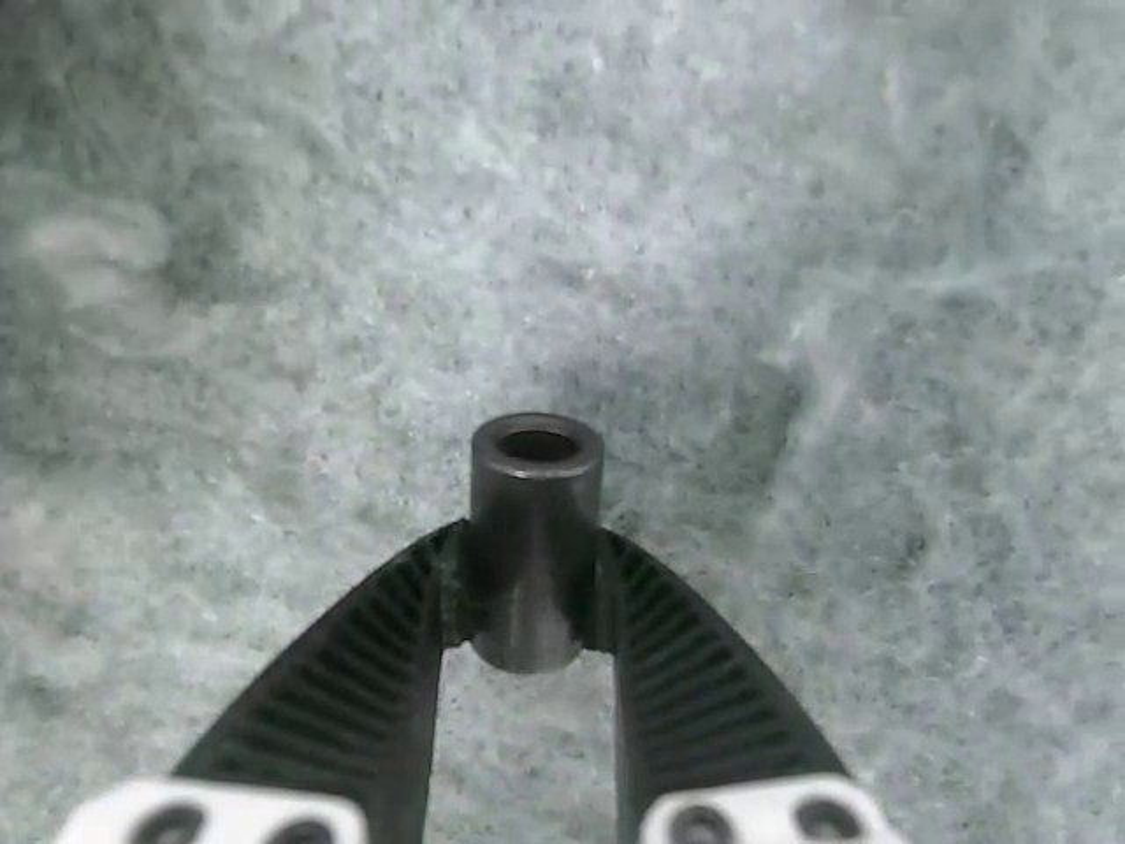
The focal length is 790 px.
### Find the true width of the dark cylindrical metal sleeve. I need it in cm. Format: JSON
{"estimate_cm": 1.9}

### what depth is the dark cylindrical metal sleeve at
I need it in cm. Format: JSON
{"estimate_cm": 11.2}

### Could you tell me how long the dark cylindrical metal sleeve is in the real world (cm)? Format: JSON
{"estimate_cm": 3.9}

